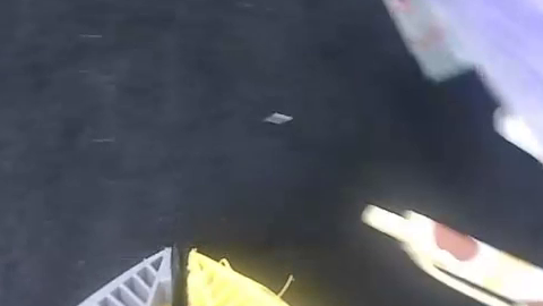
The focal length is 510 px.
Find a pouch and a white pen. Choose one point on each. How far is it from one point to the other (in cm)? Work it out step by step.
Pouch: pixel (531, 28), depth ≈ 15.4 cm
White pen: pixel (496, 271), depth ≈ 14.8 cm
Difference in the image plane ≈ 7.3 cm
Depth difference = 15.4 − 14.8 = 0.6 cm
Distance = √(difference in the image plane² + depth difference²) = √(7.3² + 0.6²) = 7.3 cm
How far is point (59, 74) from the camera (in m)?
0.14
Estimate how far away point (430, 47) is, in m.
0.15
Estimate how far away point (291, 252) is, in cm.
14.3
